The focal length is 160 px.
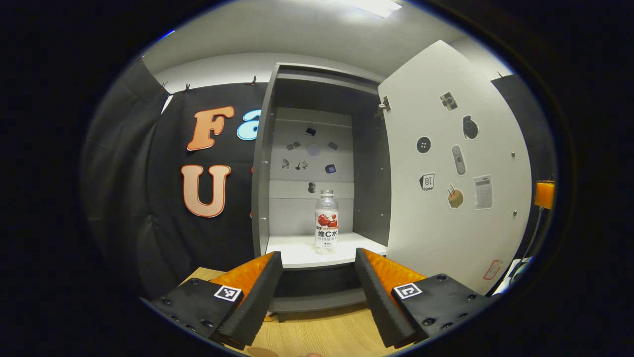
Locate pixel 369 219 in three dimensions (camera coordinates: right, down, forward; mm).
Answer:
(187, 154, 519)

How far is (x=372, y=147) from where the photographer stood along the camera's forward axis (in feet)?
1.739

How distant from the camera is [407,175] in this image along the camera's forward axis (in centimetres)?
34.8

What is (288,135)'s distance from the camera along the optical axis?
63.6 cm

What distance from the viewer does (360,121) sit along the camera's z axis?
608 mm

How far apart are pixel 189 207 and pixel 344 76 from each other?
3.095 feet

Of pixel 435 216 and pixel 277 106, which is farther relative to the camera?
pixel 277 106

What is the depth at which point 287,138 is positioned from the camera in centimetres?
63.4

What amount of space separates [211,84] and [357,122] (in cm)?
101.4

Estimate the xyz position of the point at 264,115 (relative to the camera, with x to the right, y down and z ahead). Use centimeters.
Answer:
(-11.3, -16.4, 30.7)

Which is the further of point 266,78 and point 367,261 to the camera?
point 266,78

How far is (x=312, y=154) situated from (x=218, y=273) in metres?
0.838

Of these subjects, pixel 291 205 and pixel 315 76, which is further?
pixel 291 205

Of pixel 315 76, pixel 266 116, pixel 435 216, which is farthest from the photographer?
pixel 315 76

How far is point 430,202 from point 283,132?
0.600m

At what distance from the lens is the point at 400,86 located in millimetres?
333

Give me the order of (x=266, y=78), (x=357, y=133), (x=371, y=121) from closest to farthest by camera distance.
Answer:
(x=371, y=121) → (x=357, y=133) → (x=266, y=78)

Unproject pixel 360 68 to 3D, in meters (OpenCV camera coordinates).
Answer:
(0.470, -1.355, 1.228)

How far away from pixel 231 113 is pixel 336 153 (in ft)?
2.067

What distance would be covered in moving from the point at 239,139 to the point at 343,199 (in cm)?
60.0

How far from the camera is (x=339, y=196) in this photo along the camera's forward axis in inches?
25.75

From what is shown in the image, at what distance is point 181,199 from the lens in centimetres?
60.0

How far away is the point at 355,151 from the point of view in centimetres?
66.6
